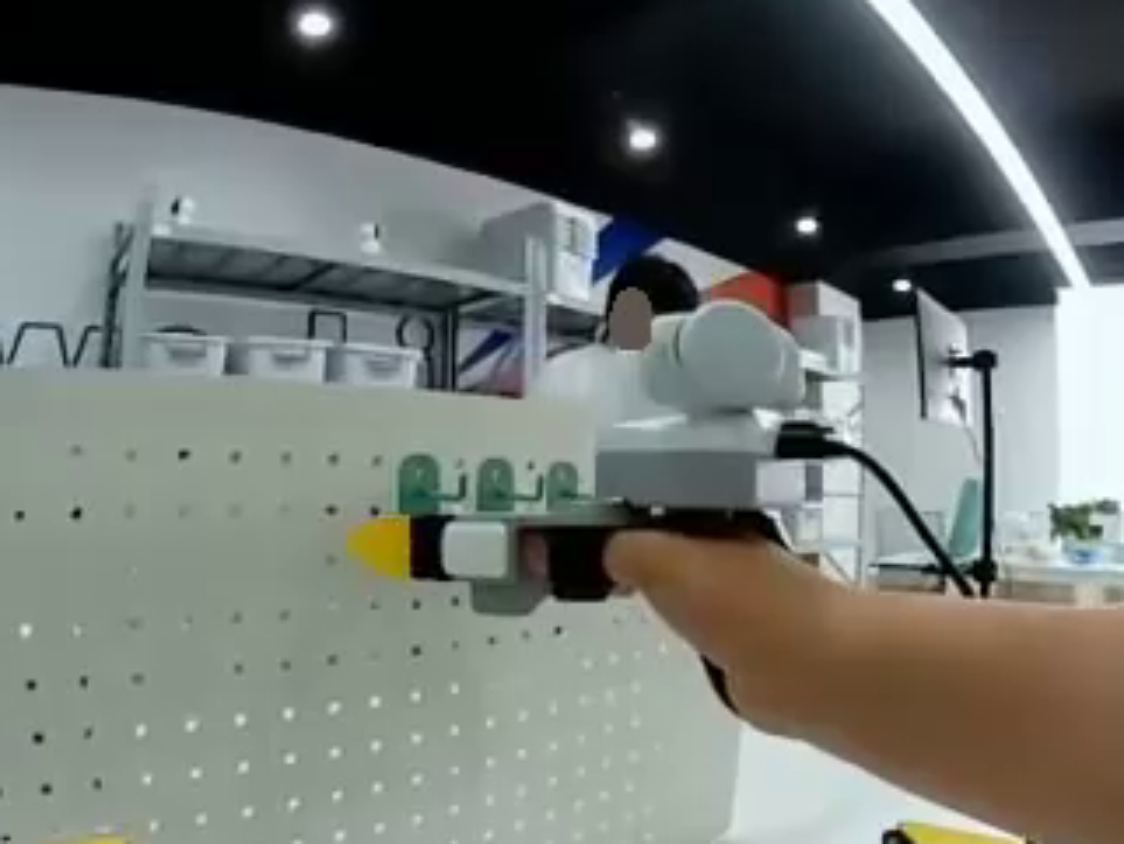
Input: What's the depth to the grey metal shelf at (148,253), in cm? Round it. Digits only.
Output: 204
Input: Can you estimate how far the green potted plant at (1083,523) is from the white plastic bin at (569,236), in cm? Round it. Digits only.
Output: 300
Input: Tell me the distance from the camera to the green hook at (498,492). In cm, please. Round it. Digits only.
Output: 43
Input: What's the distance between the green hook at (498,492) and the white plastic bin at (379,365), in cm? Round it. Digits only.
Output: 207
